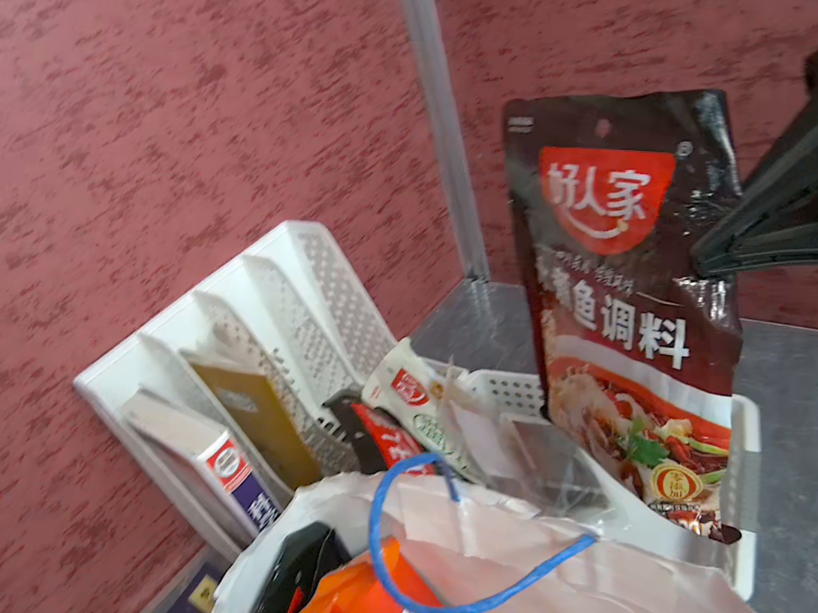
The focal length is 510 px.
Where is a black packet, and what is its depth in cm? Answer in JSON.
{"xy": [281, 605], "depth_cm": 29.6}
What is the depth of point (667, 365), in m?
0.262
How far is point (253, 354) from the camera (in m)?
0.551
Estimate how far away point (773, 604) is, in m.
0.431
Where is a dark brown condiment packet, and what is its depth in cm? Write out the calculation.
Position in the image: (630, 294)
Endpoints: (532, 324), (738, 315)
Size in the image = √((738 - 532)² + (324 - 315)²) = 206 px
Physical size ≈ 11.4 cm
Depth = focal length · physical size / size in the image = 510 · 11.4 / 206 = 28.2 cm
